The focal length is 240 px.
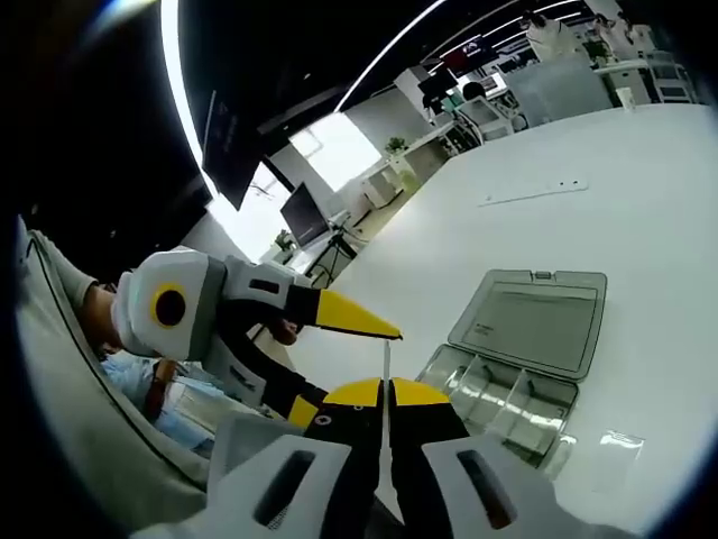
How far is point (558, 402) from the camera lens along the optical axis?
14.6 cm

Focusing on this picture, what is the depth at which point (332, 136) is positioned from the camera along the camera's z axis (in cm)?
456.3

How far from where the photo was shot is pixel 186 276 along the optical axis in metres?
0.11

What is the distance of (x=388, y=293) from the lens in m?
0.53

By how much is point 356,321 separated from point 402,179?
14.725ft

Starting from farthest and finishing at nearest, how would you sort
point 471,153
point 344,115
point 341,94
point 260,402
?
point 344,115, point 341,94, point 471,153, point 260,402

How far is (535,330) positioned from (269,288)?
0.25m

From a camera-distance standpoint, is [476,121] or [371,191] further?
[371,191]

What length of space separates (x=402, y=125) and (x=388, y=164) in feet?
5.88

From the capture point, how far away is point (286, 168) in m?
4.23

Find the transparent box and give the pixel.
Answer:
(505, 398)

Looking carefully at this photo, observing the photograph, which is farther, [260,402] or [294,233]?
[294,233]

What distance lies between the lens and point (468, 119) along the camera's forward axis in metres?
1.96

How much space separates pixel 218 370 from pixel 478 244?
449 mm

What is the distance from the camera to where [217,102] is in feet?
1.69

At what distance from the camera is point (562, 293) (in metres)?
0.20

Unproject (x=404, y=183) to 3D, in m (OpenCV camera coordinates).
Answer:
(0.525, -1.687, 4.227)

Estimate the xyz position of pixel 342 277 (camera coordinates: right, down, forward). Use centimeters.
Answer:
(-11.9, 1.7, 82.7)
